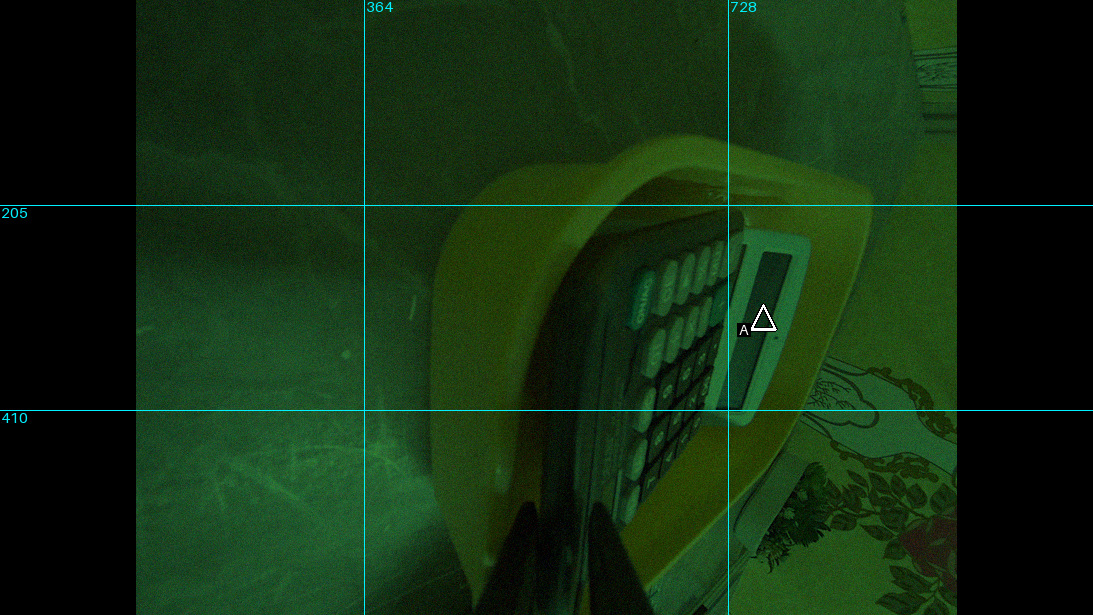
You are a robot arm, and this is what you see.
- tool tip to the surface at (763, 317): 17.5 cm.
